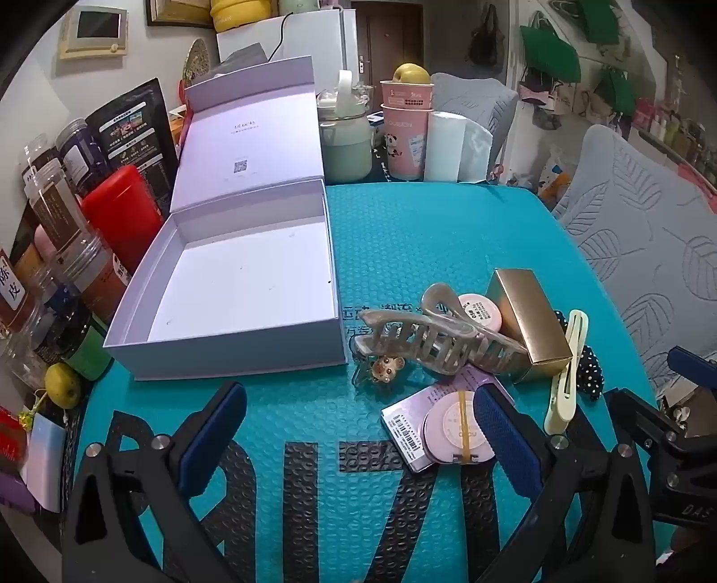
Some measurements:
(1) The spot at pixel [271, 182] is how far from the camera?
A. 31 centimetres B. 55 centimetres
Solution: A
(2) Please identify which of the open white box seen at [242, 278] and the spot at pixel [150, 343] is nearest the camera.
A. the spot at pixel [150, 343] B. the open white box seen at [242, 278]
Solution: A
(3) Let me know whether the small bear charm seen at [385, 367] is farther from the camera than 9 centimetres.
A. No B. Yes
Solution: B
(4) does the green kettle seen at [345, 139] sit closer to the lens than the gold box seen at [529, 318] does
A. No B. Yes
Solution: A
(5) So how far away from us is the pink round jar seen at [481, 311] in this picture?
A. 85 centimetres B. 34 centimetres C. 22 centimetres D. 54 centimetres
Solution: C
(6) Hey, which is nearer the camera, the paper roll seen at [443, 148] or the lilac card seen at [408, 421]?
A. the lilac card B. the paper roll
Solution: A
